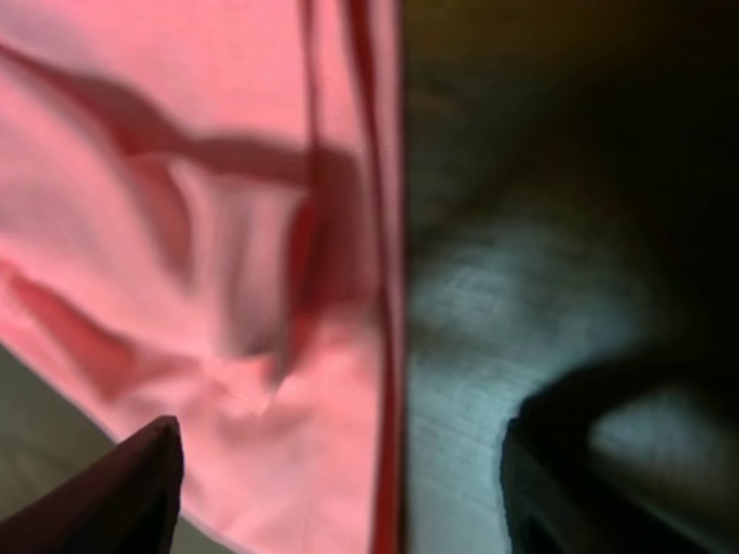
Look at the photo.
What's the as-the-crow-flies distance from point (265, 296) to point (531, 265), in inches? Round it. 2 in
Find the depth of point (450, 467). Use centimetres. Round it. 11 cm
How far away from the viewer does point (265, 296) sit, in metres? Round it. 0.09 m
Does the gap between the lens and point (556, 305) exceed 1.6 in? yes
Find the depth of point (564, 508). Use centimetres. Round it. 7 cm
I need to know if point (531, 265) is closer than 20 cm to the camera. yes
